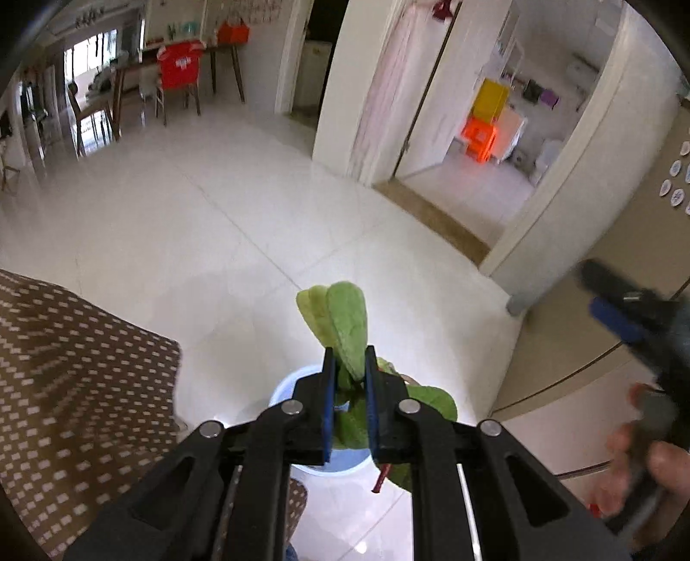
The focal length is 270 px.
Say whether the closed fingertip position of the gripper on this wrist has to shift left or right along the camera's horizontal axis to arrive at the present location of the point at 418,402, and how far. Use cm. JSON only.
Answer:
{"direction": "right", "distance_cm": 2.3}

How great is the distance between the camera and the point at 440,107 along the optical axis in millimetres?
1495

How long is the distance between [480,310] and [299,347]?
0.88m

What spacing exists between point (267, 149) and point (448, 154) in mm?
1952

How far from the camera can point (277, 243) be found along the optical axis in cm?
113.0

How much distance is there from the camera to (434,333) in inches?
41.15

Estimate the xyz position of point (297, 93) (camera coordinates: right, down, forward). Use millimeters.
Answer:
(-515, -2006, 2176)

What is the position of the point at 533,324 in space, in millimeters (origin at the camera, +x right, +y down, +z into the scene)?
(977, 191, 1140)

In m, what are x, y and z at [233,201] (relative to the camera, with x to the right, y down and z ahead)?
(-0.593, -0.450, 1.238)

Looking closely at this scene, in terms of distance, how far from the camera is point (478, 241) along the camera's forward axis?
1568mm

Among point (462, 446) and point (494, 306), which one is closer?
point (462, 446)

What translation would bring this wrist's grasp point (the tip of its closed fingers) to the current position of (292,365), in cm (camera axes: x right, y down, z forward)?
(-17.9, 21.7, 69.7)

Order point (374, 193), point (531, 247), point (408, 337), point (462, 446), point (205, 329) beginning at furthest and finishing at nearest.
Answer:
1. point (374, 193)
2. point (531, 247)
3. point (408, 337)
4. point (205, 329)
5. point (462, 446)

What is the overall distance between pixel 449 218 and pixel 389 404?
69.21 inches

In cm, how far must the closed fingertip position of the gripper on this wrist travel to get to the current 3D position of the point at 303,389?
4.5

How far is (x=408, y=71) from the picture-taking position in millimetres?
1026

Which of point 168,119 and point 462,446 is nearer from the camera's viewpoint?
point 462,446

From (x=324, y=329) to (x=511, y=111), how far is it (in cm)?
367.2

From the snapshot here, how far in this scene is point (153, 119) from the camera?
1804mm

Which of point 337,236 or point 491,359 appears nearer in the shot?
point 491,359

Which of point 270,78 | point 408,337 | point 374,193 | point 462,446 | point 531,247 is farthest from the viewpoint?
point 270,78

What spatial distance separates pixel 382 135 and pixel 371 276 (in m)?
0.85

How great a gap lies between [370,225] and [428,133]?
3.278 feet

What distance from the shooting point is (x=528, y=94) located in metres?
2.37

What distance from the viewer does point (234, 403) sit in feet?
2.30

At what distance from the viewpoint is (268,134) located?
1822 mm

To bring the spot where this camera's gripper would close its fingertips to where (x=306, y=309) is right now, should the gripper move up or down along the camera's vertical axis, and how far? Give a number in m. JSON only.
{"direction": "up", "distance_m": 0.025}
